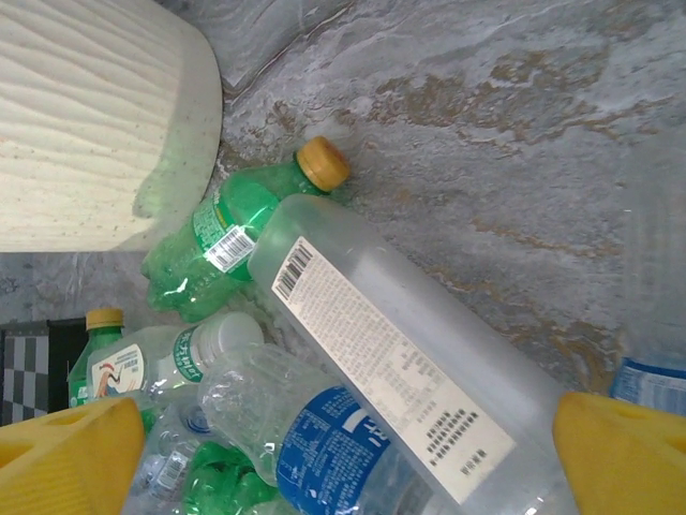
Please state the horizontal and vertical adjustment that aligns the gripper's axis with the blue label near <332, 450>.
left: 0.6 centimeters, down: 8.2 centimeters
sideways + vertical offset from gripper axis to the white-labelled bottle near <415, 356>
right: 2.6 centimeters, down: 3.1 centimeters
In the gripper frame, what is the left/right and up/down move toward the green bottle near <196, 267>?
left: 9.3 centimeters, down: 4.5 centimeters
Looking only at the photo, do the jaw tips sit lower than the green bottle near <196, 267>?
yes
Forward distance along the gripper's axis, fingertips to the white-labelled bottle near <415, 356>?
6.0 centimeters
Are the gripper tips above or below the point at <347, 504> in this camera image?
above
